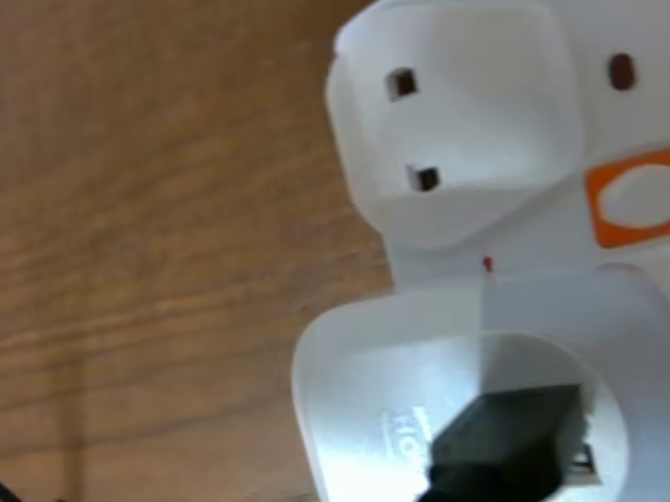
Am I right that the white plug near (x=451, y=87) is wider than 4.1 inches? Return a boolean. false
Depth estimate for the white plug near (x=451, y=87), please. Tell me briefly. 5 inches.
